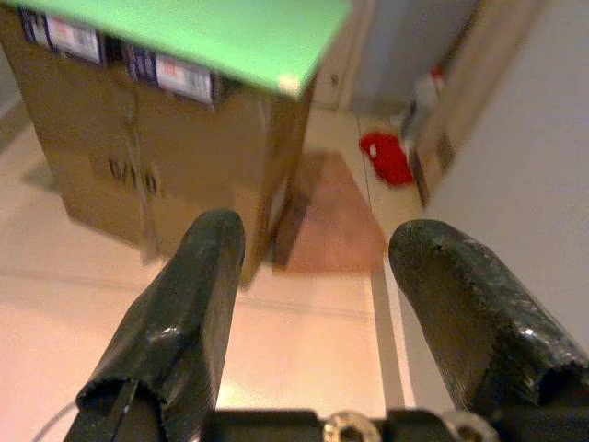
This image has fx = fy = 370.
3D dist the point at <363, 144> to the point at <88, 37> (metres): 0.929
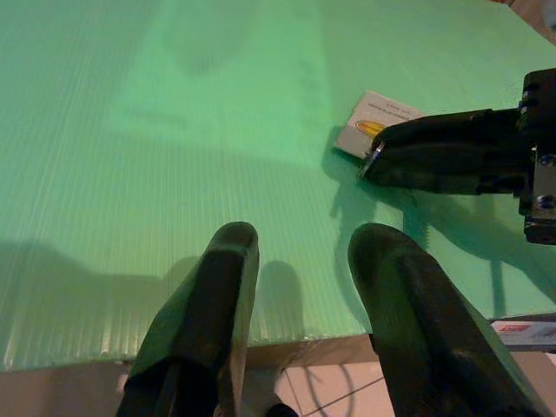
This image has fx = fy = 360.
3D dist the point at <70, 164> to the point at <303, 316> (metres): 0.114
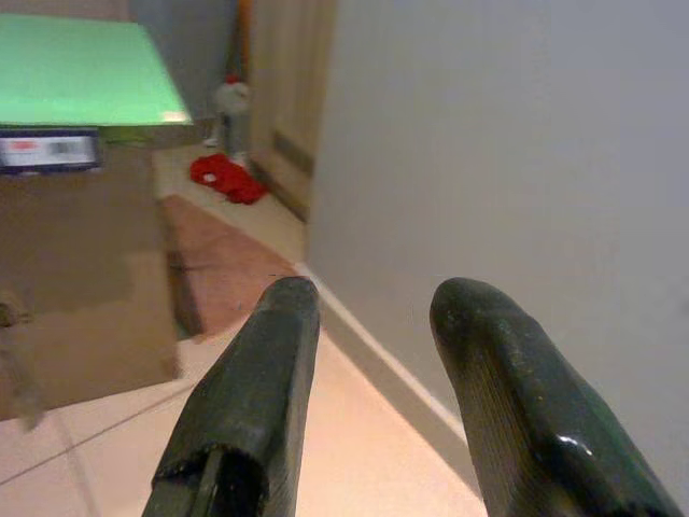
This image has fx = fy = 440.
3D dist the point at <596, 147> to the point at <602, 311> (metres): 0.197
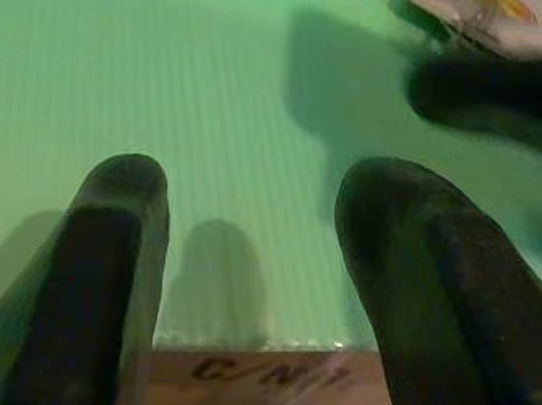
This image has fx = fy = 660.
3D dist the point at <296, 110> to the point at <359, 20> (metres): 0.044
